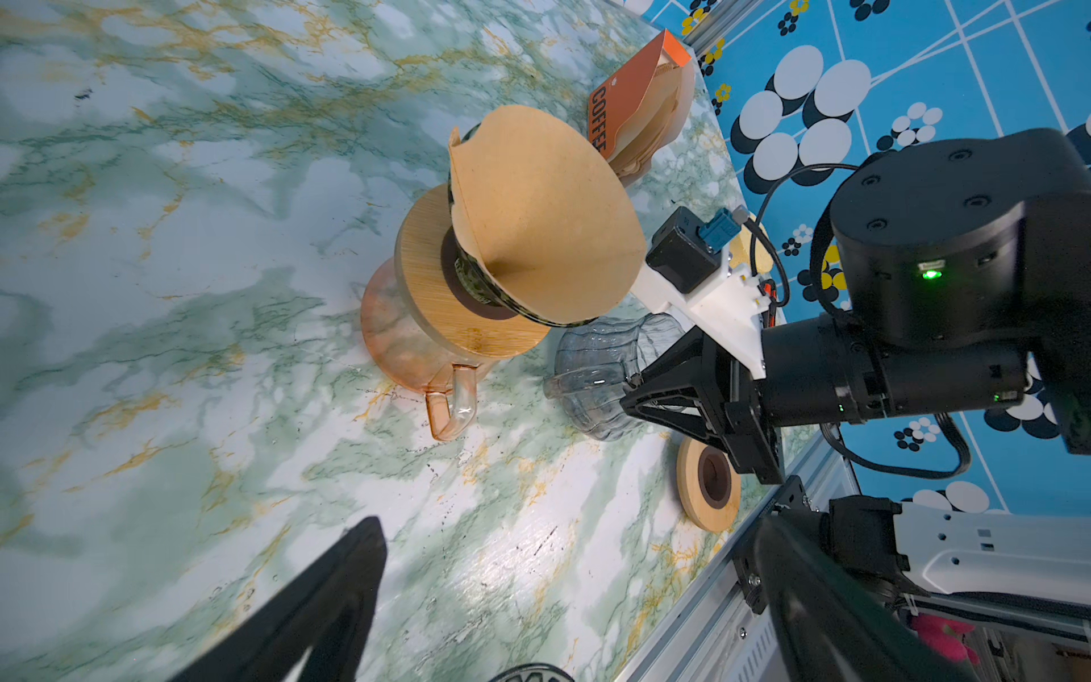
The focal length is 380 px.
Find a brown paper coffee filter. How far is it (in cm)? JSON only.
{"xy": [543, 216], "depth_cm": 21.1}
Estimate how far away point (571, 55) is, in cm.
48.7
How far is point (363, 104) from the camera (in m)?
0.301
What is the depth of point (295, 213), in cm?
25.4
